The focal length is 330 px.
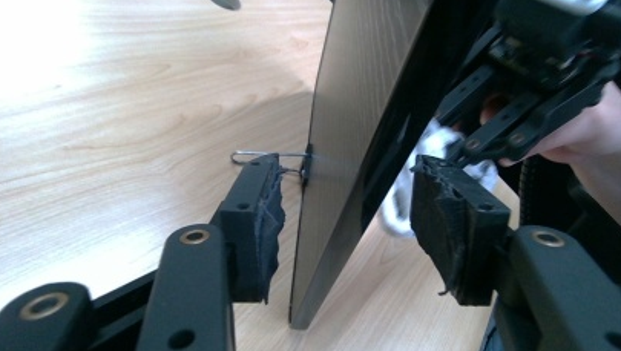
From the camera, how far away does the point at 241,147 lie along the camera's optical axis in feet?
1.049

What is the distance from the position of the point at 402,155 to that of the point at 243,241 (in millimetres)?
43

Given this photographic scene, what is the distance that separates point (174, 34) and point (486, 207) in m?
0.380

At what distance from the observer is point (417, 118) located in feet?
0.239

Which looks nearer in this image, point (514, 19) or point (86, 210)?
point (514, 19)

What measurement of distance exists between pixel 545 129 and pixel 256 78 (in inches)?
11.60

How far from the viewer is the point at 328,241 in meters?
0.119

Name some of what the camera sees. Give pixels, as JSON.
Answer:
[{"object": "board", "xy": [358, 108]}, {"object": "wire stand", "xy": [253, 154]}]

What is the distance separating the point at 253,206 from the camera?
78 mm

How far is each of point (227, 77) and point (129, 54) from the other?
0.313ft

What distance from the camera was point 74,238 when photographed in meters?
0.212

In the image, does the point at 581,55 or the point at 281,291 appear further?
the point at 281,291

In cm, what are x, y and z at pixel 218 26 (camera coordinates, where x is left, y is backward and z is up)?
(11.3, -40.9, 18.2)

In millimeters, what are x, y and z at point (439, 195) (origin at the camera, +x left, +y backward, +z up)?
(-34, -87, -5)

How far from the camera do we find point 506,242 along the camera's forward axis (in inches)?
2.91

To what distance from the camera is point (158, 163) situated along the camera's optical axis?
0.884ft

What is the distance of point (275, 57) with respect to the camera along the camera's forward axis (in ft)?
1.416

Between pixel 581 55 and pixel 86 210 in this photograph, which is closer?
pixel 581 55
